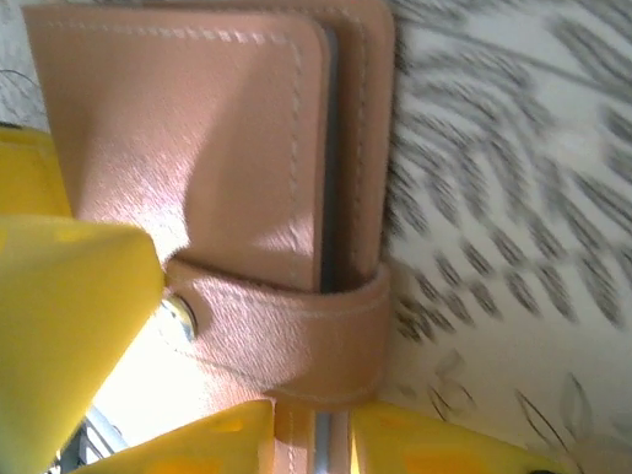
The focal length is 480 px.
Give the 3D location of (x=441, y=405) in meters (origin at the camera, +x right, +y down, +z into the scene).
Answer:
(0.023, 0.031, 0.088)

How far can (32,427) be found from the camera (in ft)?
0.217

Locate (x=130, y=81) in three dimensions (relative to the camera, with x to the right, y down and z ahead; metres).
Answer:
(-0.033, -0.028, 0.084)

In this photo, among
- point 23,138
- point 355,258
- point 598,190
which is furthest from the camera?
point 23,138

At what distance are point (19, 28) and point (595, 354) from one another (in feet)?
0.536

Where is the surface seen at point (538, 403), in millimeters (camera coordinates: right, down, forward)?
(35, 26, 76)

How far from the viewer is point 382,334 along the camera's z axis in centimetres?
8.4

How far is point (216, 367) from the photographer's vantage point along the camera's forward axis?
3.76 inches

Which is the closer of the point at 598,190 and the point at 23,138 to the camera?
the point at 598,190

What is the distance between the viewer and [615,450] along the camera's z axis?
7.1 centimetres

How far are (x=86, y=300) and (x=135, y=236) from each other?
1.4 cm

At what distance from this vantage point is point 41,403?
0.067 metres

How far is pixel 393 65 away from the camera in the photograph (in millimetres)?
71

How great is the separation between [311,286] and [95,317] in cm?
3.5

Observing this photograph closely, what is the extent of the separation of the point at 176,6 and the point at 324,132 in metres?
0.050

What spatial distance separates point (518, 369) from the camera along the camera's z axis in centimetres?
7.6

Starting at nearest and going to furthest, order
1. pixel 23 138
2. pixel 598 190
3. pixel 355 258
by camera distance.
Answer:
pixel 598 190 < pixel 355 258 < pixel 23 138

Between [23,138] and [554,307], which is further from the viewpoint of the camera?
[23,138]

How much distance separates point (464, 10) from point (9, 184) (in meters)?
0.107

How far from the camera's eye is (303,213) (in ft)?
0.242

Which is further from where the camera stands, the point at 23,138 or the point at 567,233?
the point at 23,138

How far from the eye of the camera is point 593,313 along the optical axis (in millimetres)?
66

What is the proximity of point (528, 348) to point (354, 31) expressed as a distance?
0.054 meters
